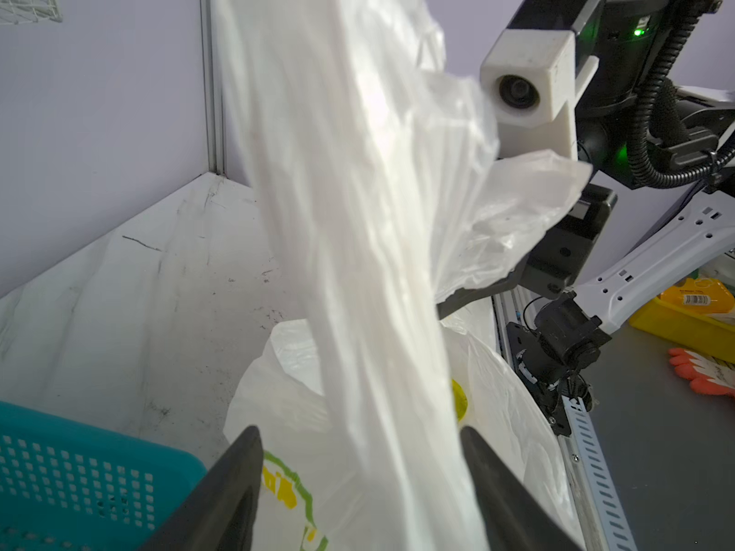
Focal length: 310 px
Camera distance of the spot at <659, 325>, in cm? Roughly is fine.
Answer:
72 centimeters
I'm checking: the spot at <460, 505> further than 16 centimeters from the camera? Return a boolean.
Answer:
false
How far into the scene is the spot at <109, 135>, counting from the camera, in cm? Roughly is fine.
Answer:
48 centimeters
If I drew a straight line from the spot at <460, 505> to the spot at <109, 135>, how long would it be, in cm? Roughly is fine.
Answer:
65 centimeters
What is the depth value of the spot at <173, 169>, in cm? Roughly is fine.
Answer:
64 centimeters
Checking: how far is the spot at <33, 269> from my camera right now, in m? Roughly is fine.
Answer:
0.43 meters
